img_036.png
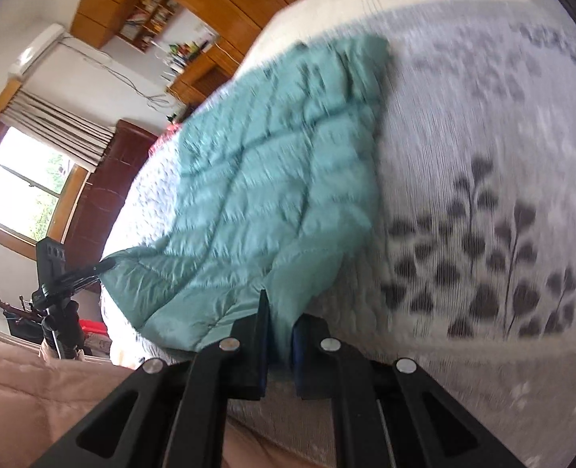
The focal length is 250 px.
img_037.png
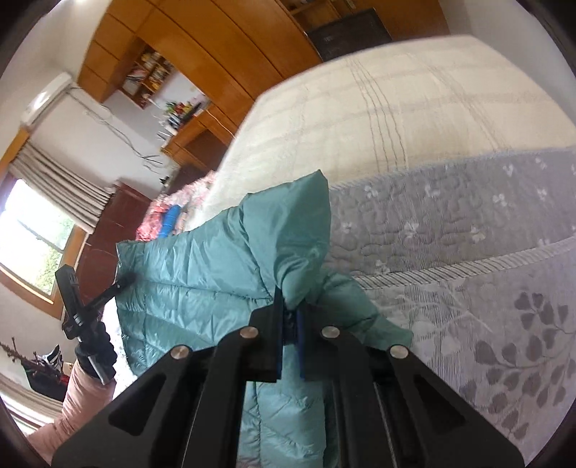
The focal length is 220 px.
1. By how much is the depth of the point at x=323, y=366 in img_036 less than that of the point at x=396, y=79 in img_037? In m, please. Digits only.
0.357
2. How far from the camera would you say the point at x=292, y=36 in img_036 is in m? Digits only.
0.617
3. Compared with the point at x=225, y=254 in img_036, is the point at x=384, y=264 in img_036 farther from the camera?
No.
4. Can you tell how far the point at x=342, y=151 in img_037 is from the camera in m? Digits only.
0.409
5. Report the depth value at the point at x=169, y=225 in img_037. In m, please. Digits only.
1.407
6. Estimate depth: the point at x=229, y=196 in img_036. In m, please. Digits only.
0.371
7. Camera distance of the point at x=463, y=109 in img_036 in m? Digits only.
0.205
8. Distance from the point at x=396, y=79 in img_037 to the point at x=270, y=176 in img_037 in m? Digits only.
0.449
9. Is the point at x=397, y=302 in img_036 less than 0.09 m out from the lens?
No.
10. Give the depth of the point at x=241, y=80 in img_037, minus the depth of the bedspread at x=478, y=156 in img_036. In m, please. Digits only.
1.529
